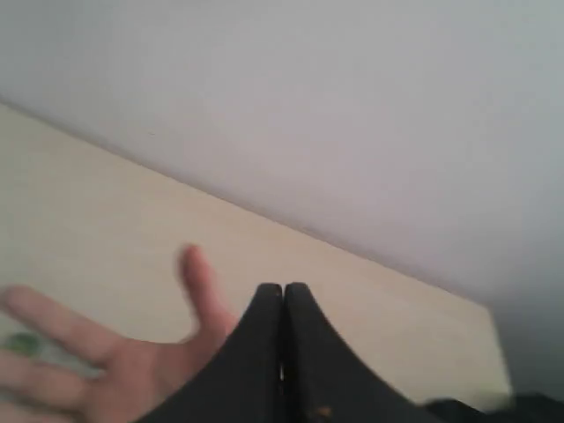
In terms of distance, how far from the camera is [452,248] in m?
0.609

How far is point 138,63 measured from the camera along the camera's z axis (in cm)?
46.5

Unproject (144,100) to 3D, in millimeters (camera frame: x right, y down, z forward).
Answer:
(-155, -107, 495)

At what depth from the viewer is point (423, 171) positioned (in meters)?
0.517

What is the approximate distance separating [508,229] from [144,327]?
459 mm

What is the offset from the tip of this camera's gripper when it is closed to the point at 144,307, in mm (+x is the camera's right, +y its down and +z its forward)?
(-132, 75, 298)

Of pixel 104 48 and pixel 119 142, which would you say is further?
pixel 119 142

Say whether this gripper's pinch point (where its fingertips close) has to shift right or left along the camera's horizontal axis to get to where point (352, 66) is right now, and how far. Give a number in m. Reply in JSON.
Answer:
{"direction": "right", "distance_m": 0.070}

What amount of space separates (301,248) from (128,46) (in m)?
0.316

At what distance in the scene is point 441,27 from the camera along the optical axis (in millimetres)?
398

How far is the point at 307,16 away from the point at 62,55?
26.7 cm

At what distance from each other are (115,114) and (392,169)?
1.098ft

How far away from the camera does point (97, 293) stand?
40.8cm

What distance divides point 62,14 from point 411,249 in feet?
1.687

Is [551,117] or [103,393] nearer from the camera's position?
[103,393]

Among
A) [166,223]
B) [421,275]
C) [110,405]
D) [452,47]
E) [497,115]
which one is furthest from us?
[421,275]

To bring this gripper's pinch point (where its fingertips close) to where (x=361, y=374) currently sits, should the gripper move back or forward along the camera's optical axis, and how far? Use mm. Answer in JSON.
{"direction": "back", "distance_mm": 46}

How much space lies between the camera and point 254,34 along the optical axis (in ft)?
1.399

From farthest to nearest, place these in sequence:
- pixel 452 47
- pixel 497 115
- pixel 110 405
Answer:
pixel 497 115 > pixel 452 47 > pixel 110 405

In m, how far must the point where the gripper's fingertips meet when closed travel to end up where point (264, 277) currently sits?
0.398

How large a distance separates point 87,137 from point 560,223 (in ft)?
1.968

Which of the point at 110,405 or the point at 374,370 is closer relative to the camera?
the point at 110,405

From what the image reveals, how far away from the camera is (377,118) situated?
47.4 cm

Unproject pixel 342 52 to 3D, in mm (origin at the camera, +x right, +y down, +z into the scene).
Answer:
(61, -139, 427)

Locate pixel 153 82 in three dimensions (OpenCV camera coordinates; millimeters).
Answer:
(-139, -123, 478)

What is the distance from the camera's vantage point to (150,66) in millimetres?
466

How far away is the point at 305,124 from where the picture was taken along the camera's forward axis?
49.2 cm
